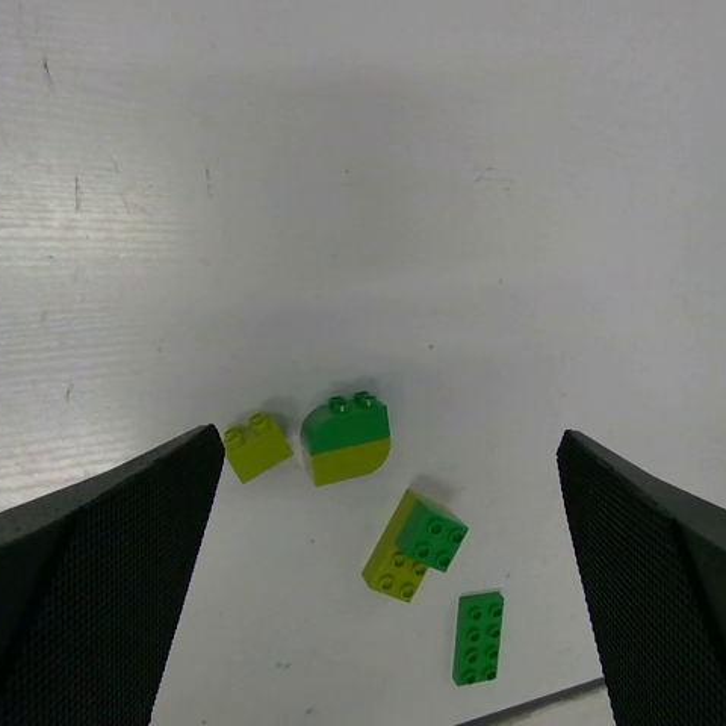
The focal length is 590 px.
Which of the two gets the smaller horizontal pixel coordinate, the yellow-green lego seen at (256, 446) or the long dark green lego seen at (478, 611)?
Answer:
the yellow-green lego
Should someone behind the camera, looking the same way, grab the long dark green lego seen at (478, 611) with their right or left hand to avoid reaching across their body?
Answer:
right
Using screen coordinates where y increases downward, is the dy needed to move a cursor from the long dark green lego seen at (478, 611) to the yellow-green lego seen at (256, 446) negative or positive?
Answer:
negative
